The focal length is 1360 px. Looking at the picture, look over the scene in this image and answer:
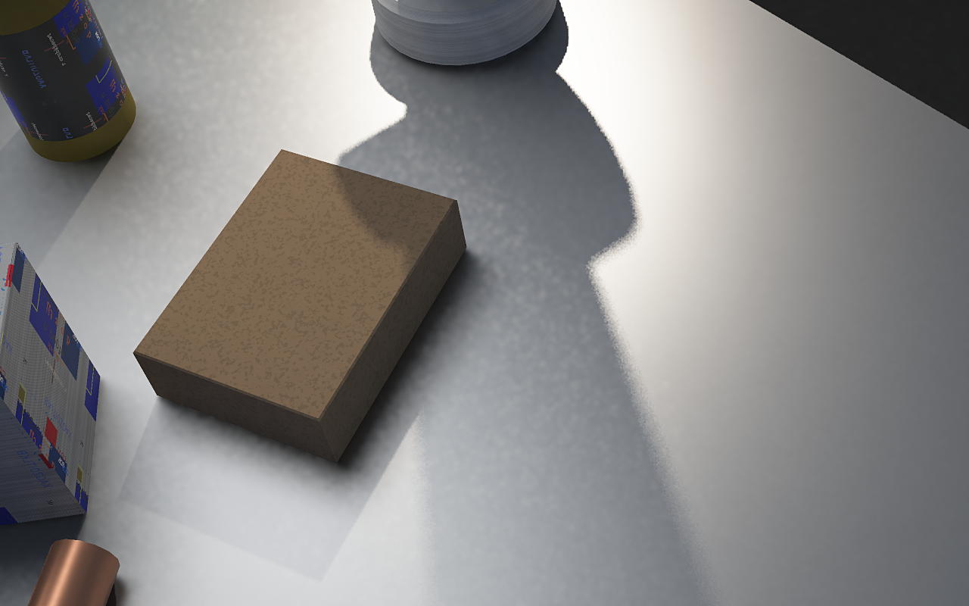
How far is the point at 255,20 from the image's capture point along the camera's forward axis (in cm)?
72.2

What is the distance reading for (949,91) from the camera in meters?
1.84

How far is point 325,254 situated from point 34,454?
0.14 m

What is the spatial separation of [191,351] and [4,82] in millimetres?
182

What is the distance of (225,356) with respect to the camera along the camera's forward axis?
548 millimetres

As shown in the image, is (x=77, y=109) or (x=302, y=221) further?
(x=77, y=109)

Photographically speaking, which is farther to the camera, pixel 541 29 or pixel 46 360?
pixel 541 29

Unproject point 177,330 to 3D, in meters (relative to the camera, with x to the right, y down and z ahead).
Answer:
(-0.126, 0.011, 0.559)

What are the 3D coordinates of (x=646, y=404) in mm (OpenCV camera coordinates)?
(65, 41, 550)

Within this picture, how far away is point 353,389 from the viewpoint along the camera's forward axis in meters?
0.55

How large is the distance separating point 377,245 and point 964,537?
0.845 feet

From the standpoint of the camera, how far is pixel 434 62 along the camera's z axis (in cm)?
67.8

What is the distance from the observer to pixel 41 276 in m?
0.63

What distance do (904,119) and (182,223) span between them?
33.8 centimetres

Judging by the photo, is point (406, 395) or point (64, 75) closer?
point (406, 395)

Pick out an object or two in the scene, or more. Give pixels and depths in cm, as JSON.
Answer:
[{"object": "box", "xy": [304, 303], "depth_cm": 56.0}]

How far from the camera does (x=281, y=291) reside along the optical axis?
0.56 meters

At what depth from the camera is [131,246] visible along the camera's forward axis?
63.6cm
